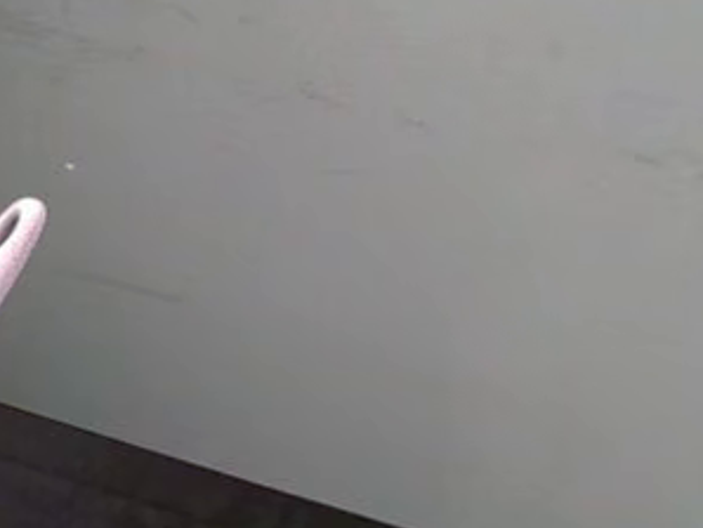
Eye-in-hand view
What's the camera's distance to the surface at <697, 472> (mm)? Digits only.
704

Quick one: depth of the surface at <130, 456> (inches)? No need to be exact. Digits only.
17

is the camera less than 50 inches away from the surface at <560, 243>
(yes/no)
yes

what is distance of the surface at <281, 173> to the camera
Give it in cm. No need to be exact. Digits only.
70

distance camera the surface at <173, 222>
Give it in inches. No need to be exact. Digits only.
29

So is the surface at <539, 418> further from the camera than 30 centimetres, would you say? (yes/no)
yes

